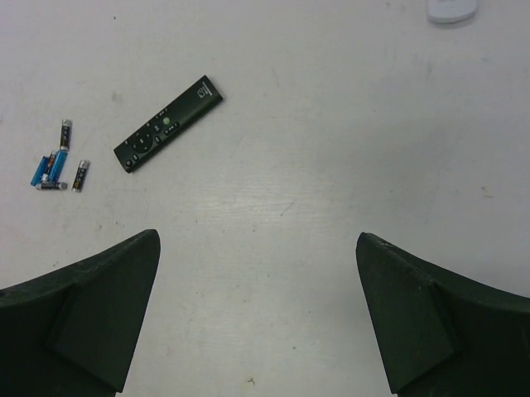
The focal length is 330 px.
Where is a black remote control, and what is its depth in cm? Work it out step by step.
Pixel: (201, 97)
Opposite edges: (120, 162), (214, 87)
Size in the image = √((214 - 120)² + (162 - 87)²) = 120 px
Physical size ≈ 14.9 cm
Distance from the camera = focal length · physical size / size in the image = 330 · 14.9 / 120 = 41.0 cm
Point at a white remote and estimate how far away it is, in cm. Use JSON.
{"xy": [440, 16], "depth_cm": 33.3}
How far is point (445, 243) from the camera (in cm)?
32.4
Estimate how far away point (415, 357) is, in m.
0.09
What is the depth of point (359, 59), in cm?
36.3
